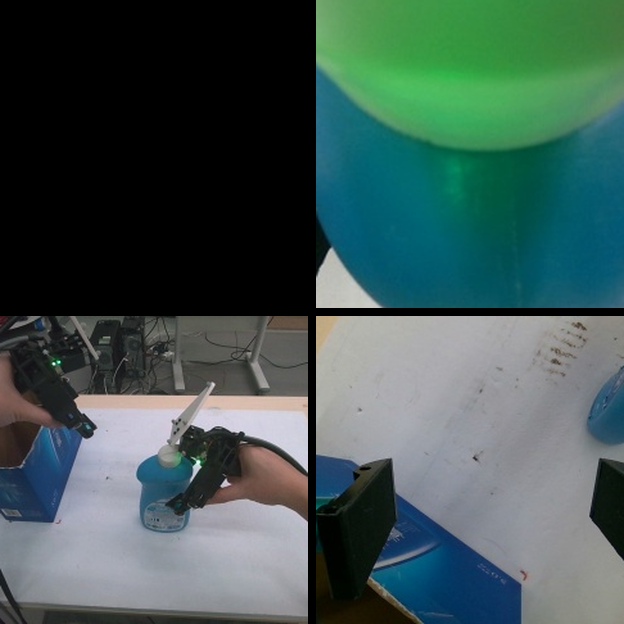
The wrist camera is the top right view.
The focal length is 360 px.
[INFO] pixel <440, 307> depth estimate: 6.3 cm.
[INFO] lens-to-bottle @ <491, 223> distance: 5.8 cm.
[INFO] 3D dist the bottle @ <491, 223> to pixel <516, 300>: 1.5 cm.
